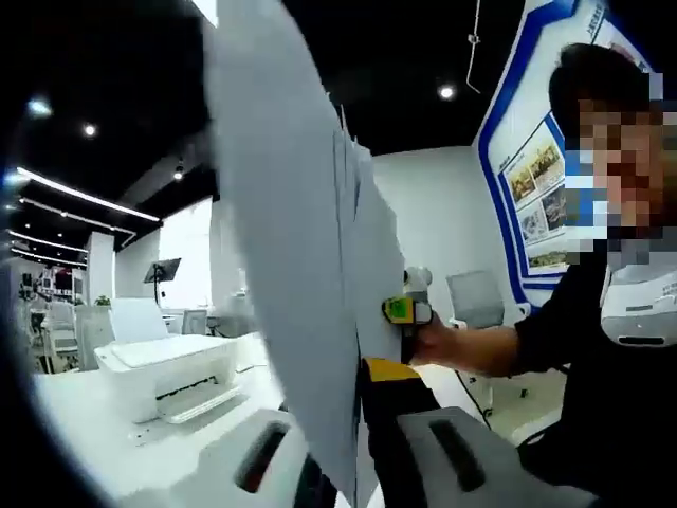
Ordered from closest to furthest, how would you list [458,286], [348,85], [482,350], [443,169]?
1. [482,350]
2. [458,286]
3. [348,85]
4. [443,169]

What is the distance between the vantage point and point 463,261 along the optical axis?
2244mm

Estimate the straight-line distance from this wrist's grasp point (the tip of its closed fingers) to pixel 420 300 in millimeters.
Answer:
200

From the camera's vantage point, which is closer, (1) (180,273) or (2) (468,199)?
(2) (468,199)

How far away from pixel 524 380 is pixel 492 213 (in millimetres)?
1847

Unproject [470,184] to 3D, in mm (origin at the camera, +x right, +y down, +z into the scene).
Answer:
(1396, -833, 2333)

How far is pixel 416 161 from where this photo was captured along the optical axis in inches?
99.04

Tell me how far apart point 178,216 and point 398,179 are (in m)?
3.96

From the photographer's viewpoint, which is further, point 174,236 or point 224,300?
point 174,236

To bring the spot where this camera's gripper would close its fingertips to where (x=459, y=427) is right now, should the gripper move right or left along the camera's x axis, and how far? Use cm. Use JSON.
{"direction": "right", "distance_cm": 3.3}

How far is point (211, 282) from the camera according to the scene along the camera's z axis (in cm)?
282.2

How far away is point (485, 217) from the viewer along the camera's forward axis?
2.25 meters

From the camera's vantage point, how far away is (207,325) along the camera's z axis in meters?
2.28

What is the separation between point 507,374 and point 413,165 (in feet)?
8.54

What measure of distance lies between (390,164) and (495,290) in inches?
73.90

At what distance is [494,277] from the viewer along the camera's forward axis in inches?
62.38

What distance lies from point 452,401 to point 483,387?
1.44 metres

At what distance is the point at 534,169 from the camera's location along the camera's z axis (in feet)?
4.14

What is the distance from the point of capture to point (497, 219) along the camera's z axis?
86.30 inches

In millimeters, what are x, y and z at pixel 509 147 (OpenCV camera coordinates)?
(1469, -1006, 1551)

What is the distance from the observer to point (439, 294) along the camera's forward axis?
2.26 m

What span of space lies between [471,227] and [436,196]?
0.54 m

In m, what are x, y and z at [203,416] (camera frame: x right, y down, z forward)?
(-0.339, 0.365, 0.310)

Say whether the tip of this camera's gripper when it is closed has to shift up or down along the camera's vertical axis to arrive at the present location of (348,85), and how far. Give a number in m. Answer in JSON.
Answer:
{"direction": "up", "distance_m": 1.750}

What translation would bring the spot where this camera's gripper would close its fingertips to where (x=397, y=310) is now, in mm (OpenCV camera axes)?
(42, 2, 74)

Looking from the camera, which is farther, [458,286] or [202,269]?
[202,269]

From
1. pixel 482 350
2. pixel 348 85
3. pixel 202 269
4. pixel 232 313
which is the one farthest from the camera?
pixel 202 269
